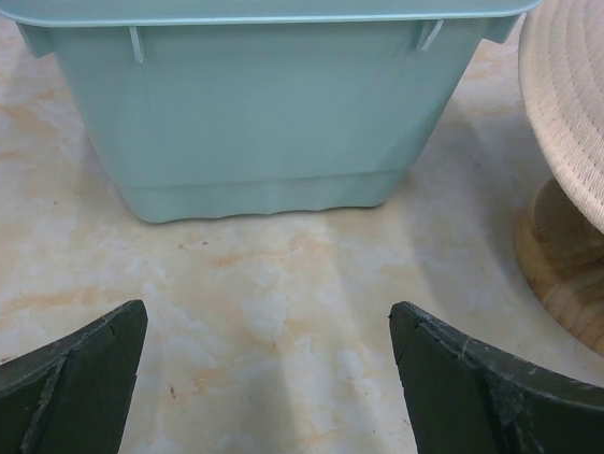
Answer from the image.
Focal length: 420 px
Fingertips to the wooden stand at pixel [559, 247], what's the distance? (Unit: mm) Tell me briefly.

Looks like 196 mm.

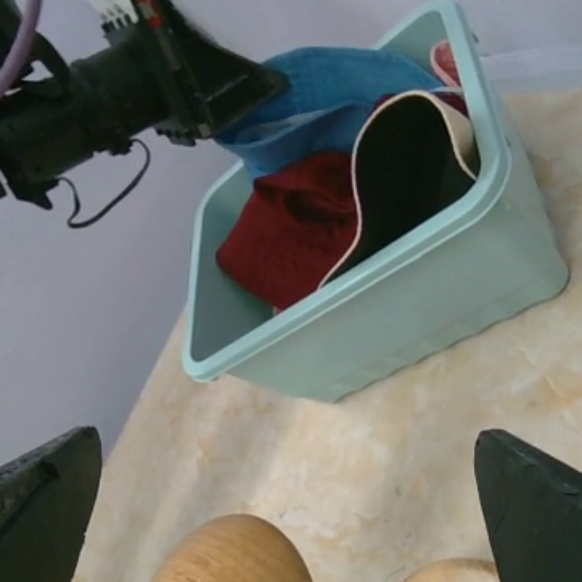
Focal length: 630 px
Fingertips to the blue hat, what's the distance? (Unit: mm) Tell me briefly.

Looks like 395 mm.

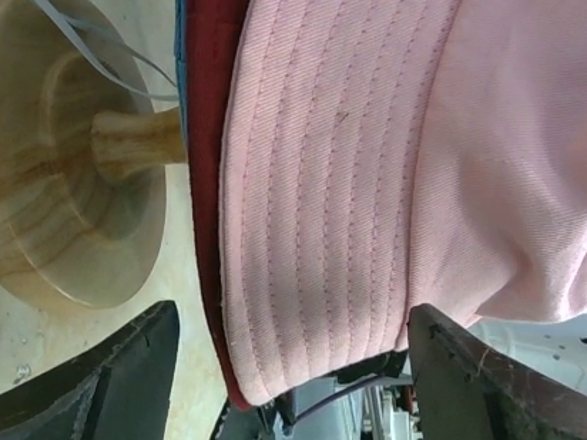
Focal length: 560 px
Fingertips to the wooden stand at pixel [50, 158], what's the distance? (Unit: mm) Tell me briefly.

Looks like 138 mm.

